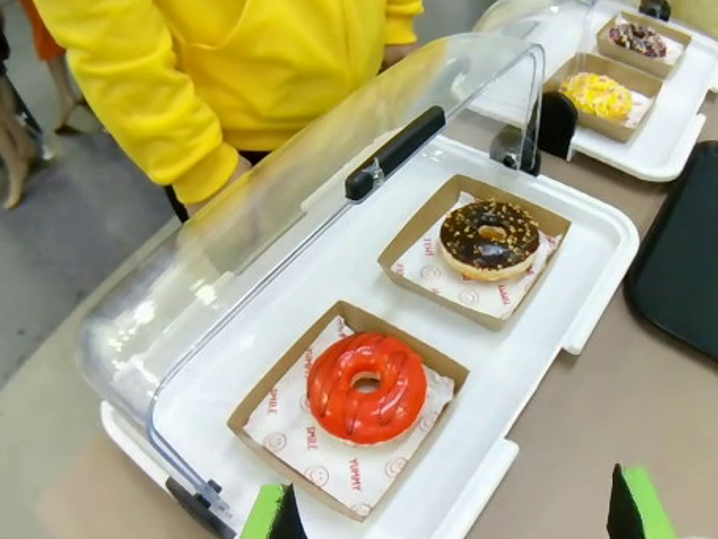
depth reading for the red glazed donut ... 405 mm
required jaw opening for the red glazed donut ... 86 mm
